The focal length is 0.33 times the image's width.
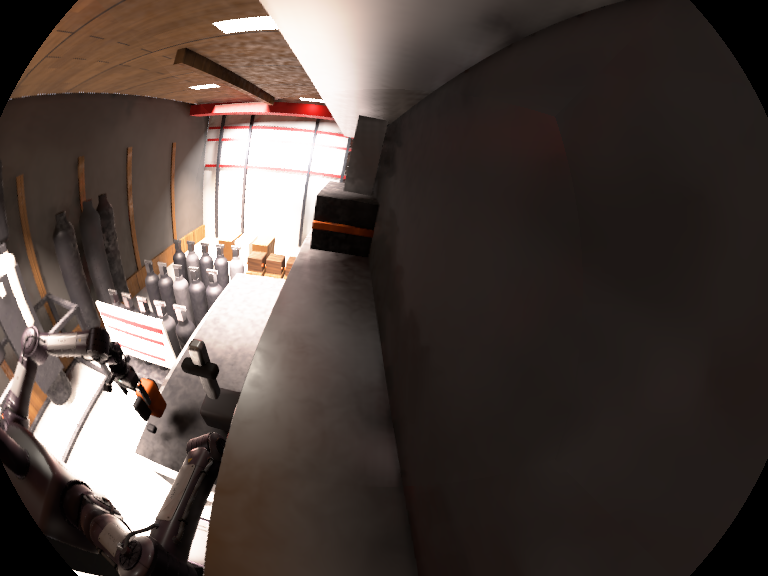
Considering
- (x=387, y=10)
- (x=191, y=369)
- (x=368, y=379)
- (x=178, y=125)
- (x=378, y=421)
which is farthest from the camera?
(x=178, y=125)

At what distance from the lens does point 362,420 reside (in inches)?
16.98

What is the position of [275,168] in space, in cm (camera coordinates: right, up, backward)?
(-190.2, 209.5, -382.2)

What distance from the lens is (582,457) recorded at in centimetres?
8.8

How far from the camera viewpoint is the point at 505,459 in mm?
149

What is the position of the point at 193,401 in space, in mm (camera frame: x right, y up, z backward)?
(-885, -527, -859)

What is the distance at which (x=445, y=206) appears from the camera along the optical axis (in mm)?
343

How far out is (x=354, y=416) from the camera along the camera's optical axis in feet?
1.428

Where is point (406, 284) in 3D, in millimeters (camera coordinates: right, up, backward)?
(43, 7, -486)

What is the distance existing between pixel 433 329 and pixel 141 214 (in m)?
4.001

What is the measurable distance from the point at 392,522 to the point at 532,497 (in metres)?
0.278

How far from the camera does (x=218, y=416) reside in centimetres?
71.7

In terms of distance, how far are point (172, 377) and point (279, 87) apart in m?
2.971

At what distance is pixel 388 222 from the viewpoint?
755 mm

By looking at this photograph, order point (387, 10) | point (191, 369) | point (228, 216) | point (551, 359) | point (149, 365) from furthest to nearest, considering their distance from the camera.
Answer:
point (228, 216) → point (149, 365) → point (191, 369) → point (387, 10) → point (551, 359)

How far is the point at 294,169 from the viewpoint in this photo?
153.00 inches

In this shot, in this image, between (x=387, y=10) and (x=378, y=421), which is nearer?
(x=387, y=10)

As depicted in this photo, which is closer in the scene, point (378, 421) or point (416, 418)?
point (416, 418)

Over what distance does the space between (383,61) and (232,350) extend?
1431 mm

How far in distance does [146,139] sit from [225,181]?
197.1 cm

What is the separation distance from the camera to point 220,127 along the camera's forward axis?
323.1 cm

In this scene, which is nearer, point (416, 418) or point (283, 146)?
point (416, 418)

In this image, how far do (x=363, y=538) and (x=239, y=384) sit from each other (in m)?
1.058
